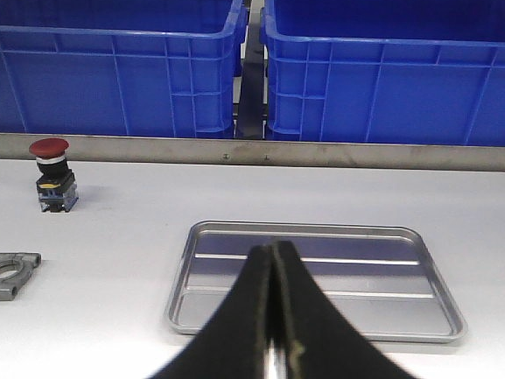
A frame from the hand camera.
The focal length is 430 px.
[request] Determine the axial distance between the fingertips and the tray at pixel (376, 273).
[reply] 24.2 cm from the fingertips.
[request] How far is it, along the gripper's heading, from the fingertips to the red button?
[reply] Still 33.3 cm.
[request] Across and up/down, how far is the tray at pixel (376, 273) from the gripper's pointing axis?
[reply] Move 10.0 cm right and 17.0 cm down.
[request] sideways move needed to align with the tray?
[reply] From here, 10.0 cm right.
